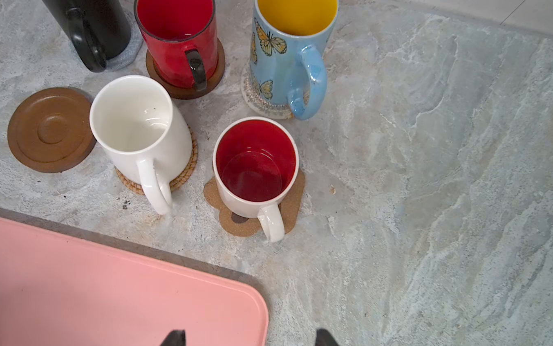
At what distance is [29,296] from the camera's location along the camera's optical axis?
27.2cm

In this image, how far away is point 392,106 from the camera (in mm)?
417

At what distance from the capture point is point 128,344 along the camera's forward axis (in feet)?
0.90

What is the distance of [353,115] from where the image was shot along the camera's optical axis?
0.40 meters

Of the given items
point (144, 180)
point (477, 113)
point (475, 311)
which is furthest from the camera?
point (477, 113)

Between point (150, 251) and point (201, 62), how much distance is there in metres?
0.21

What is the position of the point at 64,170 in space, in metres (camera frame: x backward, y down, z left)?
(-0.319, -0.003, 0.269)

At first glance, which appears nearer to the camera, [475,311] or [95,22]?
[95,22]

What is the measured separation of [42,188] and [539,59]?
0.72 m

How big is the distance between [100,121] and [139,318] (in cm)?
20.4

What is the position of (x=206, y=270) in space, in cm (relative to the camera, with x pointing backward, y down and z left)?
(-31.2, 10.9, 8.4)

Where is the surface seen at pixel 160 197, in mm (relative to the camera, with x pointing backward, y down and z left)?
(-263, 24, 117)

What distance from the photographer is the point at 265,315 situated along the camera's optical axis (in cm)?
29.5

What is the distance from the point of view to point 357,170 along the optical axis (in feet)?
1.24

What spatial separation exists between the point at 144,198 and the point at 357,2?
1.396 ft

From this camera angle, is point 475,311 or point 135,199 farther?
point 475,311

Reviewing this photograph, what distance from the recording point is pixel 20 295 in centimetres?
27.0

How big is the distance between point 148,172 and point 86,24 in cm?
19.4

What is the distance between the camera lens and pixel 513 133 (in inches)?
16.92

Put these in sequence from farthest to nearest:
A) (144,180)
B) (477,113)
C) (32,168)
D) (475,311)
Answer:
1. (477,113)
2. (475,311)
3. (32,168)
4. (144,180)

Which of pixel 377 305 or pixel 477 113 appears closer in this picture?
pixel 377 305

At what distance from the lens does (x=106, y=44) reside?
0.35 meters

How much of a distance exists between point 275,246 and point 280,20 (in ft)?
0.83
